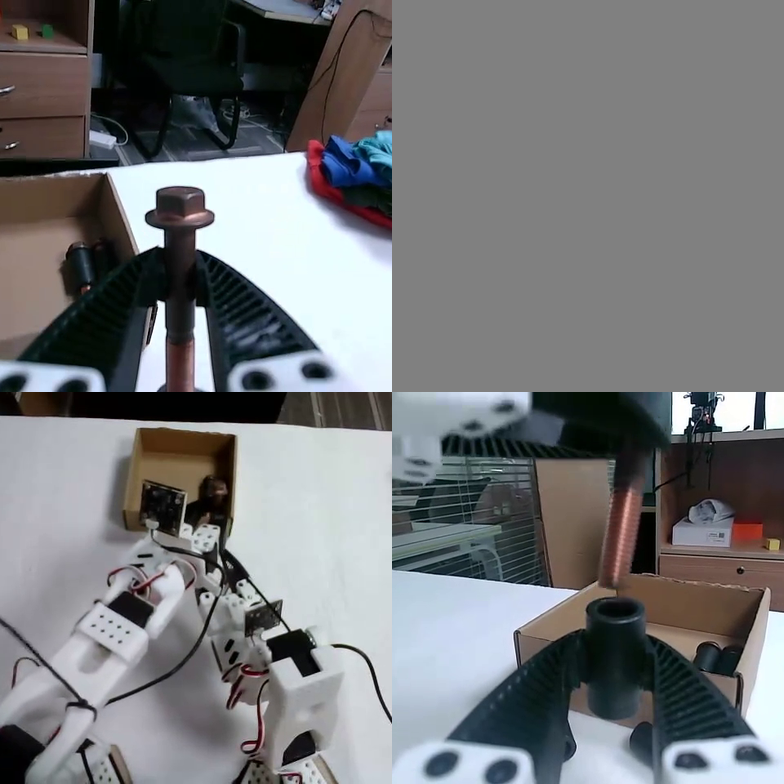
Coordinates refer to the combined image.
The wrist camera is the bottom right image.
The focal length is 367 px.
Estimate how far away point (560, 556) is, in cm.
160.3
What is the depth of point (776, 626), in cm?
44.0
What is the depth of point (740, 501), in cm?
172.1
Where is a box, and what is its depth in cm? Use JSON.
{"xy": [742, 629], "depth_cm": 41.5}
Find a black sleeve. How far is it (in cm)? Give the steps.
Pixel: (615, 666)
Endpoints: (616, 597), (616, 719)
Apparent size = 719 - 597 = 122 px
True size ≈ 4.5 cm
Distance from the camera = focal length × true size / apparent size = 367 × 4.5 / 122 = 13.5 cm
